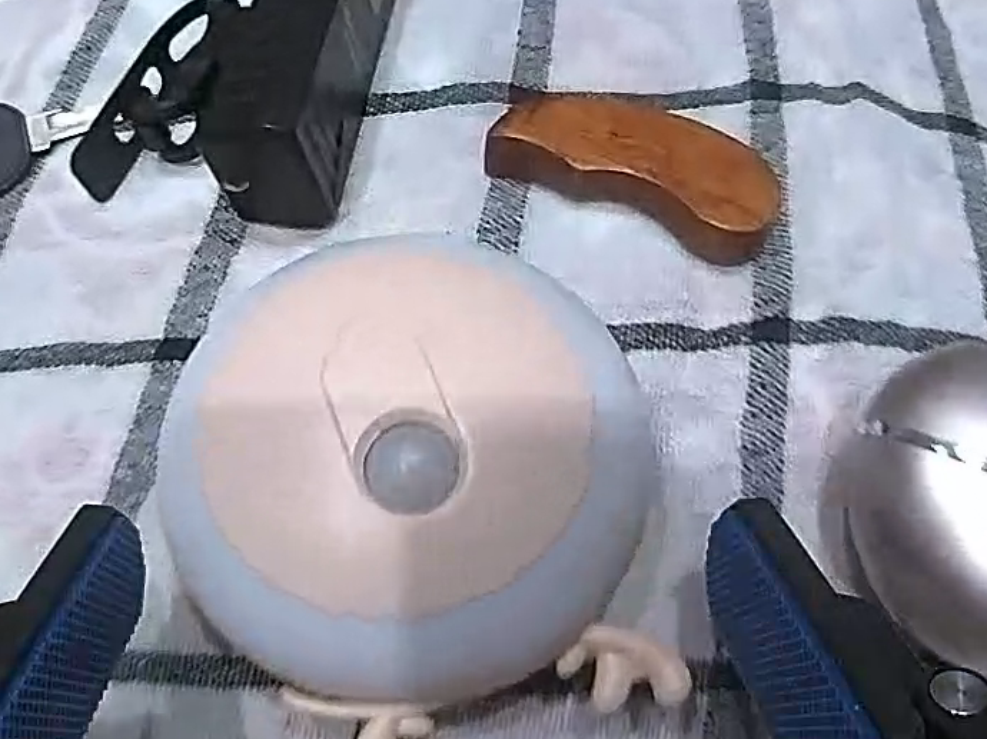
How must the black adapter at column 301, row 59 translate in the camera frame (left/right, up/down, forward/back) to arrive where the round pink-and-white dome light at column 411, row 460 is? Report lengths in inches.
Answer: right 0.8 inches, down 2.4 inches, back 1.8 inches
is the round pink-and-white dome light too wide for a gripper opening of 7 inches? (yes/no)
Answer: no
